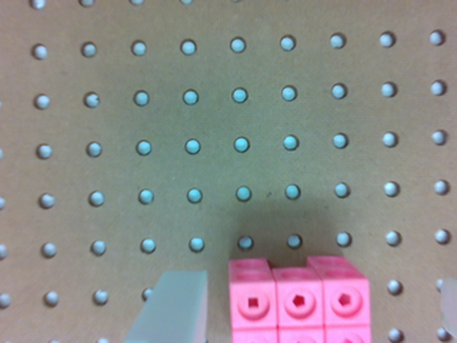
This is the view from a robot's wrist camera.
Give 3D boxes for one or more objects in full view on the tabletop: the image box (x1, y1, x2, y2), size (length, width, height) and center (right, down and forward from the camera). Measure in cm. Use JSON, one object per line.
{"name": "pink plastic block", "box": [273, 267, 324, 327], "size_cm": [2.0, 1.9, 4.5], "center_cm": [3.0, 5.3, 20.4]}
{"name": "pink plastic block", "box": [228, 260, 277, 329], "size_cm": [2.1, 1.9, 4.5], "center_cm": [1.0, 5.3, 20.3]}
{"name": "pink plastic block", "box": [308, 257, 371, 326], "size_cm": [2.2, 2.2, 4.4], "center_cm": [4.8, 5.2, 20.4]}

